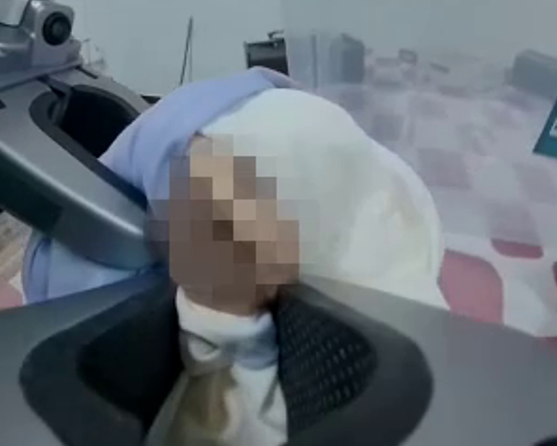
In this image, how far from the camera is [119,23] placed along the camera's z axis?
1602 millimetres

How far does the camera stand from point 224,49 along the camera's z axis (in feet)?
5.283

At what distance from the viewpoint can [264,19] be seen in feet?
4.573

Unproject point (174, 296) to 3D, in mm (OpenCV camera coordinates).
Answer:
(-34, 26, 94)

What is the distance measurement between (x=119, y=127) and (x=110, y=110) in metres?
0.011

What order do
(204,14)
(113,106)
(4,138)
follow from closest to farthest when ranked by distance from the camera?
(4,138)
(113,106)
(204,14)

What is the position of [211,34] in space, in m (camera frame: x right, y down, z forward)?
(-0.420, -1.219, 1.546)

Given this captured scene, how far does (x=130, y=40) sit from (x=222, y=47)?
84.0cm

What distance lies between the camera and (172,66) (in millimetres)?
1805

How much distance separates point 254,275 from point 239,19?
183.4 centimetres

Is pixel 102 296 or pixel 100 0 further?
pixel 100 0

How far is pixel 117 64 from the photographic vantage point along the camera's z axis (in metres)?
1.902

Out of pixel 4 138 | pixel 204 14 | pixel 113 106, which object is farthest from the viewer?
pixel 204 14

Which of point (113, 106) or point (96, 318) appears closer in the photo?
point (96, 318)

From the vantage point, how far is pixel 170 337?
9.4cm

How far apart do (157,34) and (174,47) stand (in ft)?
0.572

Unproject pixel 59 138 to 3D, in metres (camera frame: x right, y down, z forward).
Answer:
(-0.084, -0.028, 0.087)

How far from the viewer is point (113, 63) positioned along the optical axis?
189.6 centimetres

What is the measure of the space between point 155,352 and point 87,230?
46 mm

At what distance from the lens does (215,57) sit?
1.667 meters

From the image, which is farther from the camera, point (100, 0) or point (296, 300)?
point (100, 0)

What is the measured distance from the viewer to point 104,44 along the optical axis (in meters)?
1.769

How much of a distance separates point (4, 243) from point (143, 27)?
1.726 m
